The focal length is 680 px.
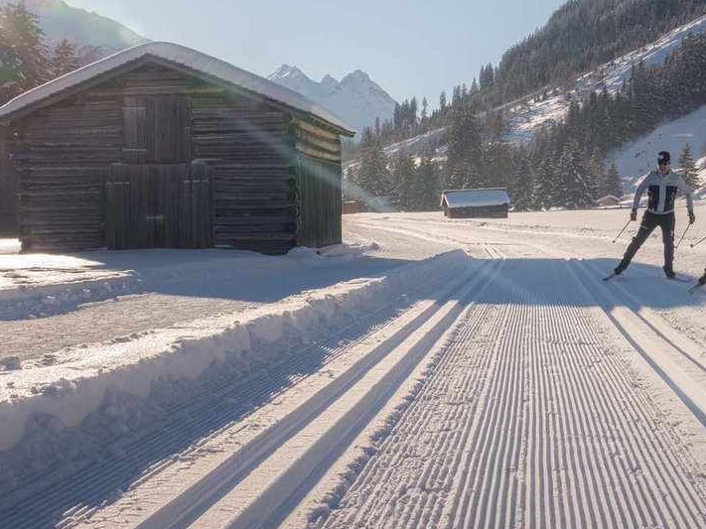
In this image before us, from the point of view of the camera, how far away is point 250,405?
160 inches

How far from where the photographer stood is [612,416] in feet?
11.1

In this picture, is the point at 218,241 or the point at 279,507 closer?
the point at 279,507

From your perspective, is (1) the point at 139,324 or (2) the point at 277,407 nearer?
(2) the point at 277,407

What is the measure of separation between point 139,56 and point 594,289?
33.4 feet

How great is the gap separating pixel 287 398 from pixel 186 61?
11526 mm

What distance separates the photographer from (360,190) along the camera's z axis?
8015 cm

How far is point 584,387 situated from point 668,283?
5486 millimetres

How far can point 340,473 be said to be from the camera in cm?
296

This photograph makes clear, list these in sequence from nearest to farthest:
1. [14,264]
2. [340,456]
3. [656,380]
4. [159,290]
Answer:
[340,456] < [656,380] < [159,290] < [14,264]

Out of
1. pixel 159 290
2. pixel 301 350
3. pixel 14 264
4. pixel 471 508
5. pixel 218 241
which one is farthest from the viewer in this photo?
pixel 218 241

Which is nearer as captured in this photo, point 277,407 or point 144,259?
point 277,407

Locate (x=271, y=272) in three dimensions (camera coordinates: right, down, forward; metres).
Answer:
(-1.10, 0.10, 11.56)

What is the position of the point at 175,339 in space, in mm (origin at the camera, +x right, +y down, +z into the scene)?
(-1081, 492, 5051)

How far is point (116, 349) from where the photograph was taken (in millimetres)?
4966

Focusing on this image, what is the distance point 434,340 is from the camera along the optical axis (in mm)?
5758

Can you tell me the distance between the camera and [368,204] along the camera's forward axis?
79.2 meters

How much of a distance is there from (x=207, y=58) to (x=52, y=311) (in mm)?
8030

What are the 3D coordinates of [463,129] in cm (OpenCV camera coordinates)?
(1179, -1391, 6831)

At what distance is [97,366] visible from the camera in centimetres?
428

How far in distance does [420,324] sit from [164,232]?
9.65 m

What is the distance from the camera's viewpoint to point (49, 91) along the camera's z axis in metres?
15.1

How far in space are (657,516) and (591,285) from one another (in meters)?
7.12
